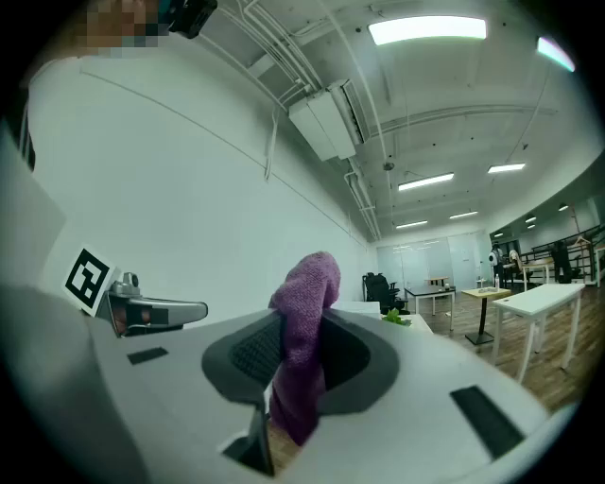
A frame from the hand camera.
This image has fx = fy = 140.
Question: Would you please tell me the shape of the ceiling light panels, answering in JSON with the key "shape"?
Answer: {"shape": "rectangular"}

Question: What's the depth of the surface at (x=221, y=177) in this frame?
Answer: Looking through the camera, the surface at (x=221, y=177) is about 0.820 meters away.

Question: The surface at (x=421, y=310) — depth?
Answer: Looking through the camera, the surface at (x=421, y=310) is about 3.224 meters away.

Question: State how much farther from the camera the surface at (x=383, y=268) is than the surface at (x=361, y=171).
Answer: Taking the surface at (x=361, y=171) as the reference, the surface at (x=383, y=268) is farther away by 3.112 meters.

Question: Can you see whether the purple cloth at (x=302, y=332) or the surface at (x=399, y=321) is farther from the camera?
Answer: Comparing how far the purple cloth at (x=302, y=332) and the surface at (x=399, y=321) are from the camera, the farther is the surface at (x=399, y=321).

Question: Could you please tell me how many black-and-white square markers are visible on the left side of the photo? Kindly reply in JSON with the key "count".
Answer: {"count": 1}

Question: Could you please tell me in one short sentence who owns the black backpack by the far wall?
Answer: I can't tell from the photo who owns the backpack.

